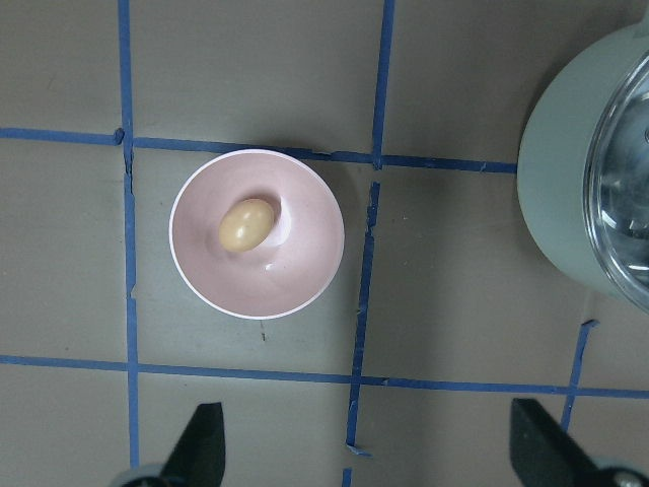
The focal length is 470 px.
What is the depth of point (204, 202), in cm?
43.5
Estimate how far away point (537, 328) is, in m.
0.501
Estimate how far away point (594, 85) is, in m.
0.336
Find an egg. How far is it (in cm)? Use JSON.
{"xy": [246, 225], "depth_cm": 43.2}
